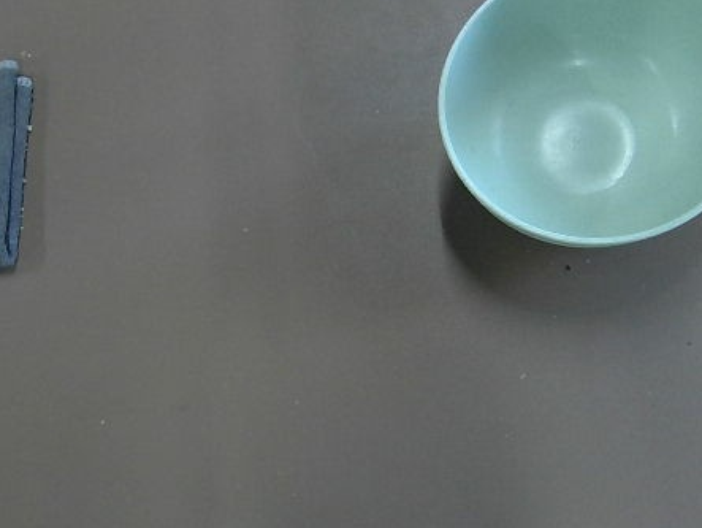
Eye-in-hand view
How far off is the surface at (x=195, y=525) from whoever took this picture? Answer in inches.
14.6 in
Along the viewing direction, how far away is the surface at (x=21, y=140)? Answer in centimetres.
43.5 cm
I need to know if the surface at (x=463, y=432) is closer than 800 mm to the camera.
Yes
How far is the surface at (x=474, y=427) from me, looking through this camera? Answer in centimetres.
35.8 cm
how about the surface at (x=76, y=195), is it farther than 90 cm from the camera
No
